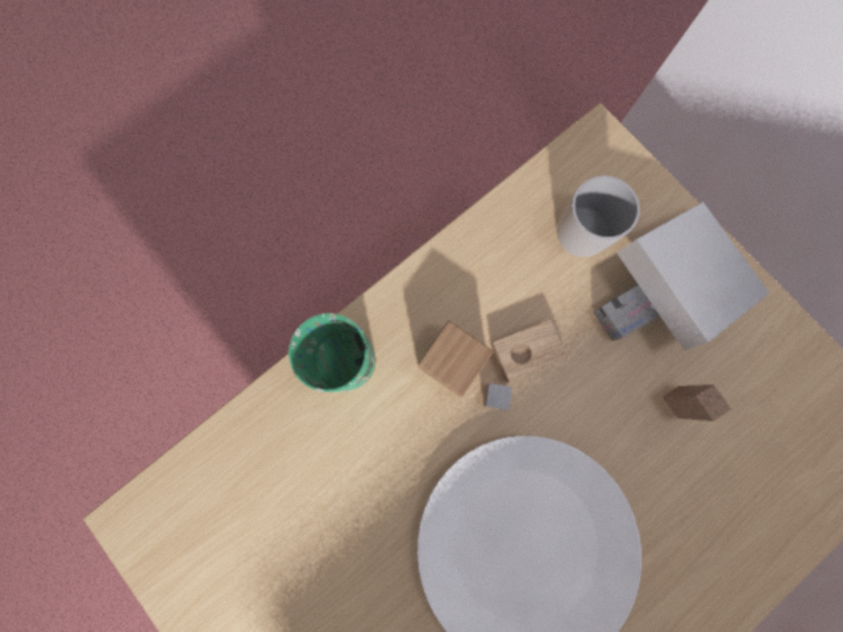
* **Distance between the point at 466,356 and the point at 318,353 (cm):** 18.9
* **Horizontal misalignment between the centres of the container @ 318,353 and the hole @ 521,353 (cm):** 21.5
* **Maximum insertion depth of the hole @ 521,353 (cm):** 0.9
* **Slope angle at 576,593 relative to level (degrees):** 1
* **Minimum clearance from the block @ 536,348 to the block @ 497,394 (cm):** 0.6
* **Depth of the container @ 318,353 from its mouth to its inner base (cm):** 11.0
